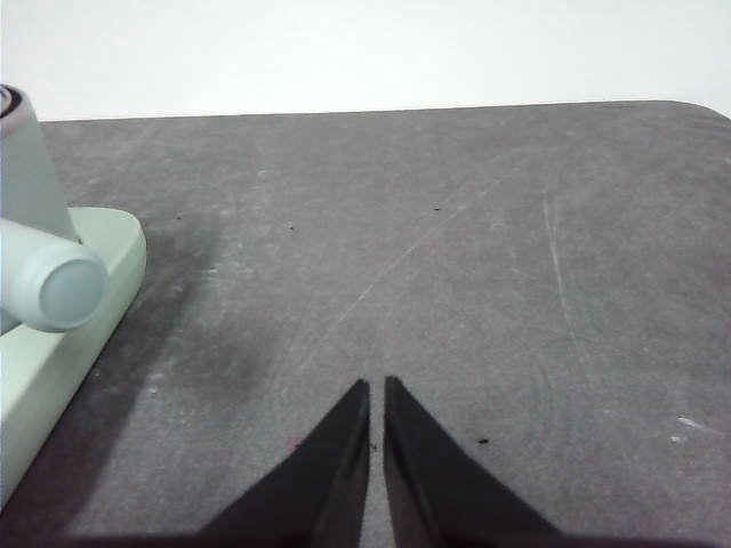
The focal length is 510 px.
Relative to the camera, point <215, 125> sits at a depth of 64.6cm.
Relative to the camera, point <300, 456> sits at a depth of 8.6cm.
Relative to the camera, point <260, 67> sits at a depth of 65.2cm.
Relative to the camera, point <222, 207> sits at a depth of 45.7cm.
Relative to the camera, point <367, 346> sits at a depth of 30.4cm.
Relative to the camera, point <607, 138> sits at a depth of 57.4cm.
